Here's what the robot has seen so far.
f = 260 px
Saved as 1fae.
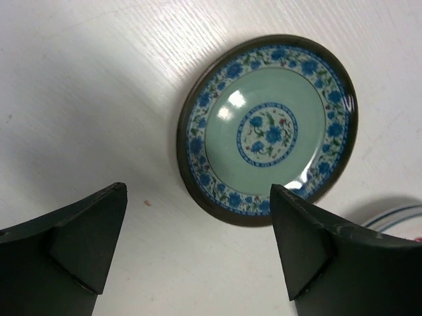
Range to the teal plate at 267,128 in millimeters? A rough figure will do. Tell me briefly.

I'd estimate 208 mm.

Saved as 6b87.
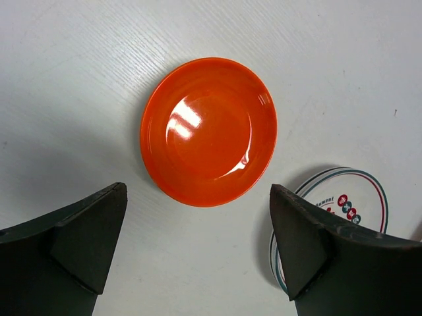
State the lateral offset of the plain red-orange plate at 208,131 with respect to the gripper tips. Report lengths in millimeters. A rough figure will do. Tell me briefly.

Something like 7 mm right.

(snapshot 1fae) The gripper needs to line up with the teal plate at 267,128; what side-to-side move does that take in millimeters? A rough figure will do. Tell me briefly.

About 54 mm right, I think.

